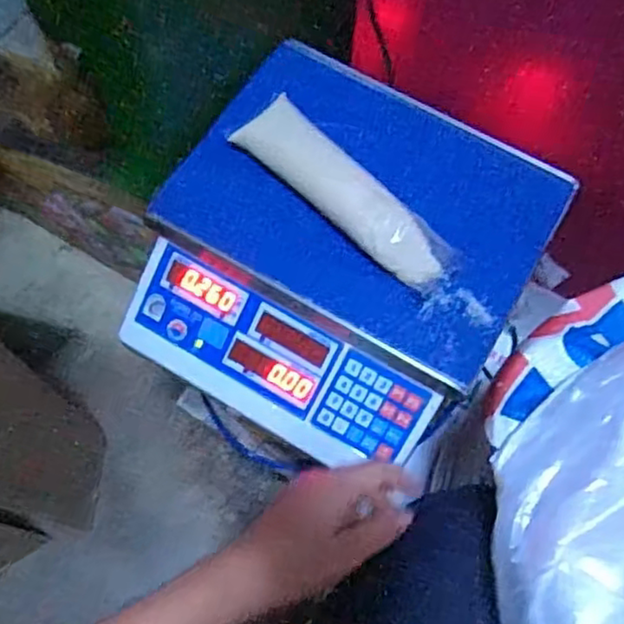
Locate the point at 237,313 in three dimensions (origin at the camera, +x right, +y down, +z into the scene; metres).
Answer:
(-0.064, 0.001, 0.566)

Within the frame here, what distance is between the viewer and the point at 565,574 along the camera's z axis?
38.0 cm

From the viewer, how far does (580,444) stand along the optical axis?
1.368 feet

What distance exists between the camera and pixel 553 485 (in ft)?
1.336

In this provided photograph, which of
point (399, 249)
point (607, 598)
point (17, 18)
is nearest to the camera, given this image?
point (607, 598)

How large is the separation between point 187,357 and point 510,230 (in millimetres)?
301

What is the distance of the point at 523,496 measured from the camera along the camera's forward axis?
1.354ft

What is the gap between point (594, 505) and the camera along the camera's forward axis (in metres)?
0.395

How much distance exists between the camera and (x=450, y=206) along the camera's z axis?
1.906ft

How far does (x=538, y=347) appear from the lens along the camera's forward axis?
53.1cm

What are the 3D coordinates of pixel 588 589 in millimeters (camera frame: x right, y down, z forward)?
(161, 161, 373)

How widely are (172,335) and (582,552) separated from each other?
366mm

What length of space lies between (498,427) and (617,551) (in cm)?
12.7

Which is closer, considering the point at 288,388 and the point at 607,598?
the point at 607,598

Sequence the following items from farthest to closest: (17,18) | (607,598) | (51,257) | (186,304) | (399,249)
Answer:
(51,257) > (17,18) > (186,304) > (399,249) > (607,598)

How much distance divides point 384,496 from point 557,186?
319 millimetres

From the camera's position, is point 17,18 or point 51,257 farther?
point 51,257

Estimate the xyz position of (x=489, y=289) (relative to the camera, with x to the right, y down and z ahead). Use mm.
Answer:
(145, -19, 541)

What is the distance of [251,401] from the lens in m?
0.571

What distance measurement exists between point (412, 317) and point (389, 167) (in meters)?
0.143

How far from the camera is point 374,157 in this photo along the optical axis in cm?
58.6

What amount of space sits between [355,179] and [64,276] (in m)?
0.624

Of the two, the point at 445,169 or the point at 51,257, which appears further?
the point at 51,257
